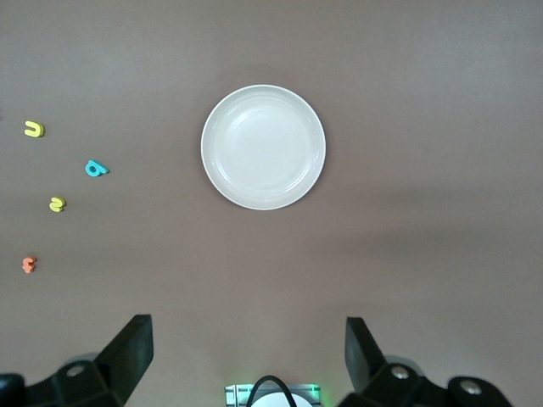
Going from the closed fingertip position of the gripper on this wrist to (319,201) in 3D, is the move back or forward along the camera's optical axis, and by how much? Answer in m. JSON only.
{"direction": "forward", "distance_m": 0.406}

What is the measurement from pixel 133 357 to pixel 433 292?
2.004 ft

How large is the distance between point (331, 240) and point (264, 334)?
23.2 centimetres

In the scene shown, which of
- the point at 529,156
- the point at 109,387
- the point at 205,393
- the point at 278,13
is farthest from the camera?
the point at 205,393

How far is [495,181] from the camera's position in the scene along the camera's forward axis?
1.832 ft

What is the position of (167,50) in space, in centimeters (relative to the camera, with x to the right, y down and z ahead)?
(-16.5, -24.0, 50.7)

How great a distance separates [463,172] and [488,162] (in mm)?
43

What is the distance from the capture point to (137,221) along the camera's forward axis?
0.582m

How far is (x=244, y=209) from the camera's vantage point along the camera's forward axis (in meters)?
0.575

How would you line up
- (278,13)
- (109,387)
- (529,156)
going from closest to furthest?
1. (109,387)
2. (278,13)
3. (529,156)

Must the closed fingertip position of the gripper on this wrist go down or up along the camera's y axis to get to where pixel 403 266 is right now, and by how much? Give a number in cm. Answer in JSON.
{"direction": "down", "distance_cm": 5.4}

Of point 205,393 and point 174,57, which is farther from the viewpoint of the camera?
point 205,393

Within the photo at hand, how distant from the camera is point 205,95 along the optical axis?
524 mm

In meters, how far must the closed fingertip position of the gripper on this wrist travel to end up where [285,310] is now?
0.486

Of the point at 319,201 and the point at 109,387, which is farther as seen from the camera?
the point at 319,201

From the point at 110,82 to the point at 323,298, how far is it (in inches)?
20.57

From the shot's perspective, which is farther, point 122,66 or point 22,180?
point 22,180

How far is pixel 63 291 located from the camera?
2.033 feet

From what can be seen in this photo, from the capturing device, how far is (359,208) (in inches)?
22.54

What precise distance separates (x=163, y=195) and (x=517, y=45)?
24.27 inches

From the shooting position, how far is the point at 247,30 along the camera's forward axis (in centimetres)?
49.9

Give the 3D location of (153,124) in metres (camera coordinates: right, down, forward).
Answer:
(-0.198, -0.132, 0.537)

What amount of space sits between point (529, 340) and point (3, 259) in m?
1.018

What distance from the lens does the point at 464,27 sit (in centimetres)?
49.6

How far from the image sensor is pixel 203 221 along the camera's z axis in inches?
22.88

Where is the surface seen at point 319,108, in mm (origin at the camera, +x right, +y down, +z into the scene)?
(74, -155, 529)

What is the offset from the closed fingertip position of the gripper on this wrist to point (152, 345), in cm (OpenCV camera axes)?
(-4.7, 0.8, -0.7)
